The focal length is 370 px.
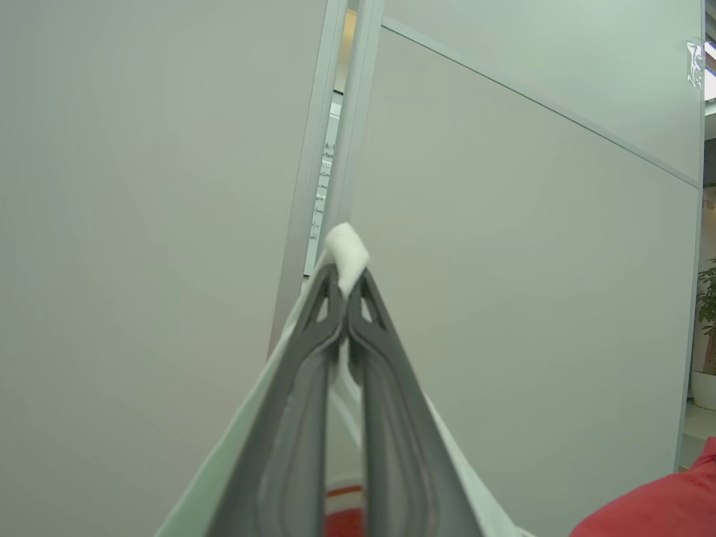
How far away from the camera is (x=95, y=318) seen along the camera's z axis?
35.8 centimetres

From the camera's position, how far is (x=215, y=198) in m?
0.400

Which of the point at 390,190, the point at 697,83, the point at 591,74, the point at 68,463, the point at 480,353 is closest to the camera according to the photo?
the point at 68,463

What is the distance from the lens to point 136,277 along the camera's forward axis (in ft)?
1.219

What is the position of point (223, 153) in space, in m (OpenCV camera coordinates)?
(-0.154, -0.133, 0.401)

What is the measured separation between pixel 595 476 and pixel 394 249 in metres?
0.642

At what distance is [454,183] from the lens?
1.813 ft

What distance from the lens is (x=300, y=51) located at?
436 millimetres

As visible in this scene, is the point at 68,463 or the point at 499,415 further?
the point at 499,415

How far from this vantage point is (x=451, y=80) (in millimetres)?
542

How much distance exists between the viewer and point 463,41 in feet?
1.788

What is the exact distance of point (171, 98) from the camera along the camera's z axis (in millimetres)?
374

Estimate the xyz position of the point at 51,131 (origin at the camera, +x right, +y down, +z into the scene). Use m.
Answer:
(-0.306, -0.137, 0.329)

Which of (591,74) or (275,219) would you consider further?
(591,74)

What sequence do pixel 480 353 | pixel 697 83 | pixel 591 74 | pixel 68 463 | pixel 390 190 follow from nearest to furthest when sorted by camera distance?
1. pixel 68 463
2. pixel 390 190
3. pixel 480 353
4. pixel 591 74
5. pixel 697 83

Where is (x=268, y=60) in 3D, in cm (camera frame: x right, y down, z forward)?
(-10.6, -25.0, 41.8)

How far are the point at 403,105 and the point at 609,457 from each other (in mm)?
791

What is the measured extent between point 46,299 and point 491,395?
619 mm

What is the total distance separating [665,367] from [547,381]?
0.385 meters

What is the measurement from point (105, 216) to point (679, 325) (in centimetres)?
112.0

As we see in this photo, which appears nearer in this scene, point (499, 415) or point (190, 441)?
point (190, 441)

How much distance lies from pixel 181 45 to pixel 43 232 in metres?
0.247

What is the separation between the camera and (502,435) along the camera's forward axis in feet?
2.042
